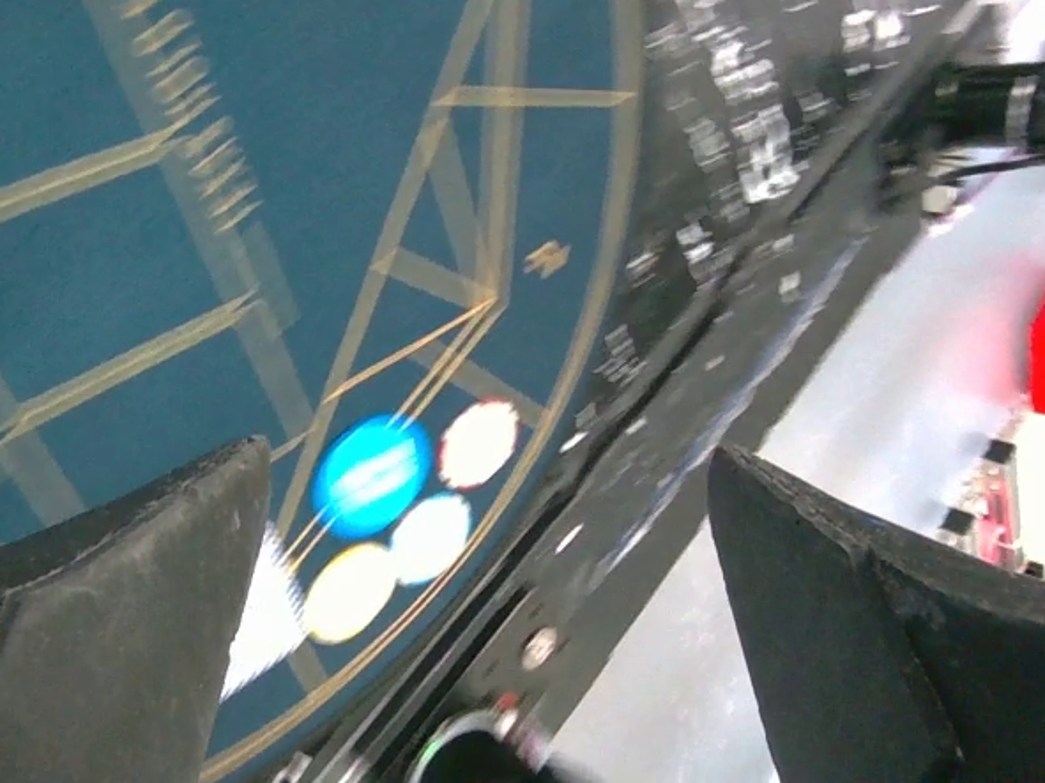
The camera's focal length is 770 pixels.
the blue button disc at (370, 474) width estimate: 6.1 cm.
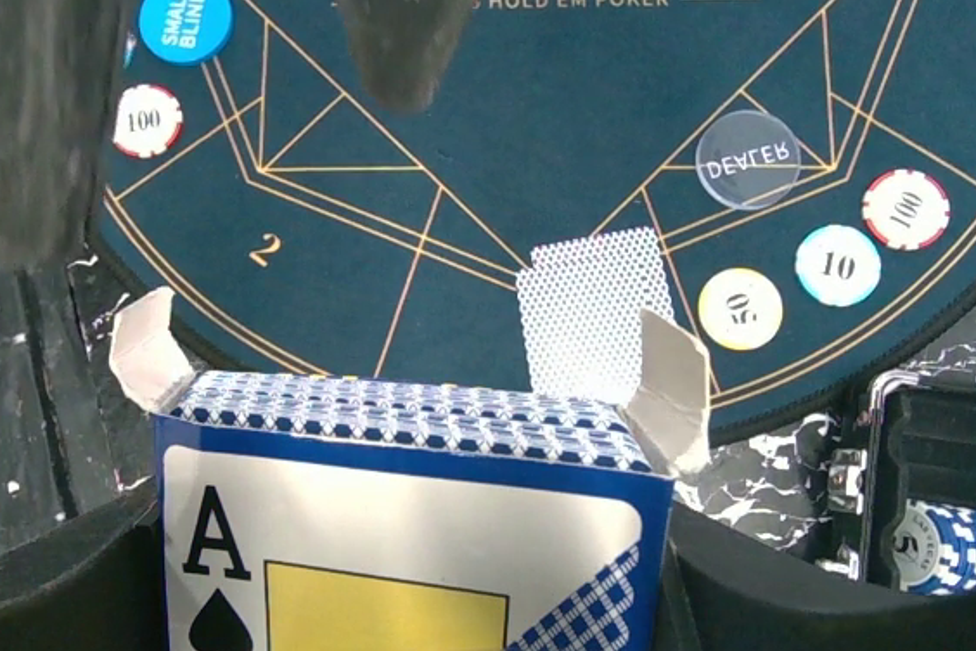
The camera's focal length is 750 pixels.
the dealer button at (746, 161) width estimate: 5.2 cm.
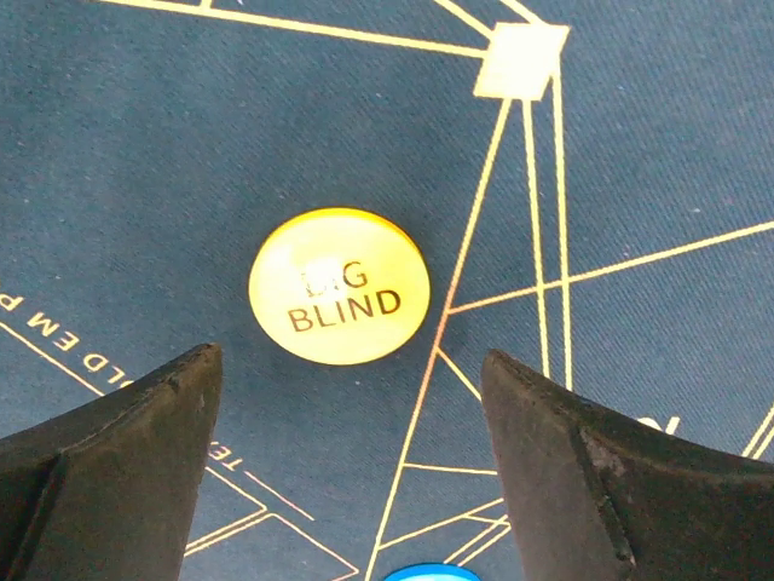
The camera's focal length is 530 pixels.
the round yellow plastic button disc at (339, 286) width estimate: 5.1 cm.
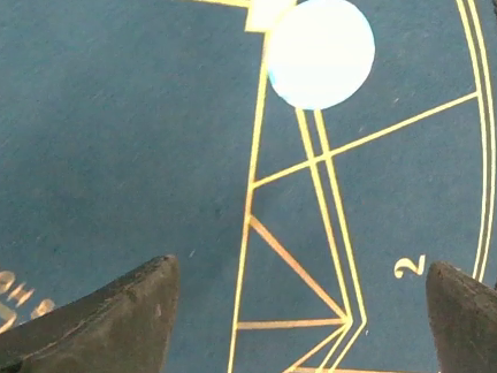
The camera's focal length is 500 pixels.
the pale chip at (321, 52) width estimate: 4.6 cm.
